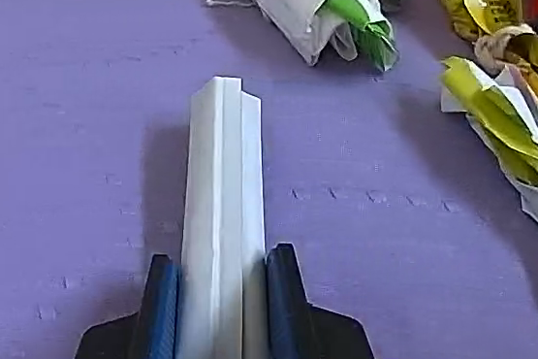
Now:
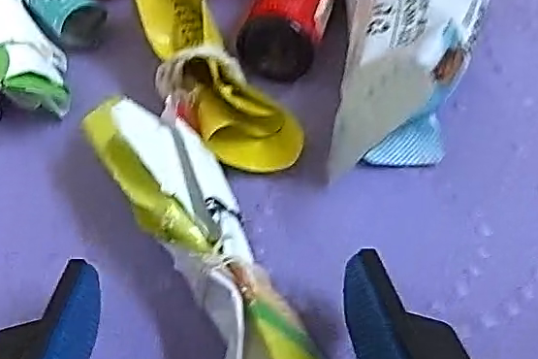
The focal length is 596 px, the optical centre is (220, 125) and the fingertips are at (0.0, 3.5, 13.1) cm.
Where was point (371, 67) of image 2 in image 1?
out of view
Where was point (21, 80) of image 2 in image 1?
[377, 28]
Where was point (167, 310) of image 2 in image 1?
[523, 244]
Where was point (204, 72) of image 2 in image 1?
[523, 48]
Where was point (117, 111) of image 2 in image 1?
[473, 69]
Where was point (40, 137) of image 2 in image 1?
[366, 85]
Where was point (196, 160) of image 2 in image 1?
out of view
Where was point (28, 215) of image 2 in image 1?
[381, 156]
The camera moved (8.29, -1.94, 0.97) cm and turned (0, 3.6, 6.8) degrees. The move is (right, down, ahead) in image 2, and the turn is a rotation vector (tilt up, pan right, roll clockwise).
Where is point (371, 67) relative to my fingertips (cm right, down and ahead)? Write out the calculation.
Match in image 1: out of view, so can't triangulate
Depth by eye ≈ 14.3 cm
Right of the camera = (x - centre x) * depth / focal length = (371 - 220) * 14.3 / 596 = 3.6 cm
Down from the camera = (y - centre y) * depth / focal length = (67 - 125) * 14.3 / 596 = -1.4 cm
From the fingertips = (right, down, depth) - fingertips = (3.6, -1.4, 14.3) - (0.0, 3.5, 13.1) = (3.6, -4.9, 1.2) cm
Between the fingers? no
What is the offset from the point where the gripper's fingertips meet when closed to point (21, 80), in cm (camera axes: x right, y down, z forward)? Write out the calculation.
Match in image 1: (377, 28)
Lens distortion: small
Without the rotation = (377, 28) rotated by (0, -3.6, -6.8) degrees = (325, 14)
Parallax in x = 325 - 21 = 304 px
Pixels from centre = 325 - 220 = 105 px
Depth = (focal length * move right - pixels from centre * move ahead) / parallax = (596 * 8.29 - 105 * 0.97) / 304 = (4940.84 - 101.85) / 304 = 4838.99 / 304 = 15.9 cm
Right of the camera ≈ -5.5 cm
Down from the camera ≈ -1.3 cm
From the fingertips = (right, down, depth) - fingertips = (-5.5, -1.3, 15.9) - (0.0, 3.5, 13.1) = (-5.5, -4.8, 2.8) cm
Between the fingers? no
